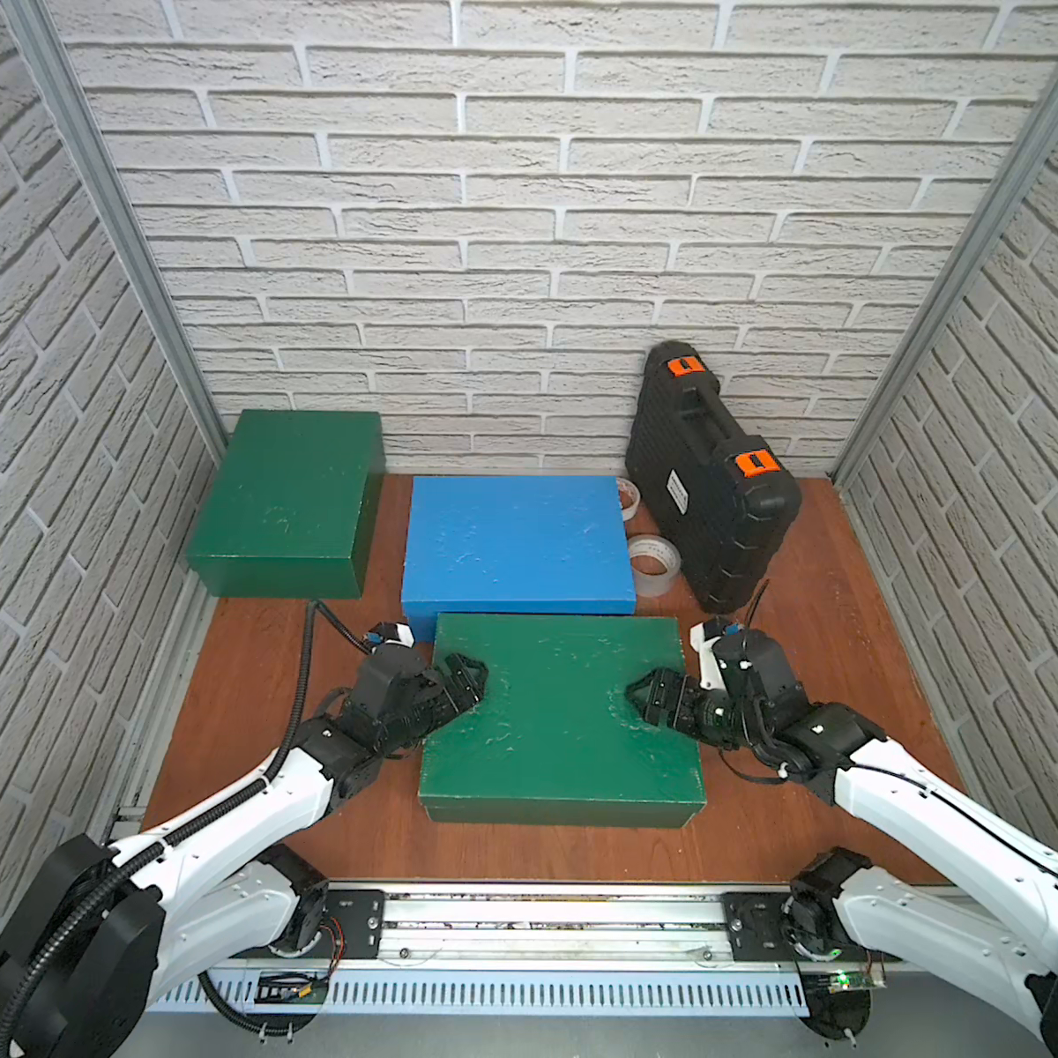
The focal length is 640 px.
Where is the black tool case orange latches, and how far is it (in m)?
(681, 430), 0.984 m
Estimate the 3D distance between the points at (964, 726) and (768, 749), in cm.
54.3
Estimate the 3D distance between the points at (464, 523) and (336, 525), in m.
0.20
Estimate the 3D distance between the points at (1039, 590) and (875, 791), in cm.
48.0
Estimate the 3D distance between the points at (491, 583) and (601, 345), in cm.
45.0
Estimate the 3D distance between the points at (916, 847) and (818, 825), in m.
0.35
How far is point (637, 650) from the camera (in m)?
0.87
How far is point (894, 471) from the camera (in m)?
1.11
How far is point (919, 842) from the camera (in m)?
0.51
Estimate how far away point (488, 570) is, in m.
0.94
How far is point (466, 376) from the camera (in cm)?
112.5
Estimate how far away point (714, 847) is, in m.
0.82
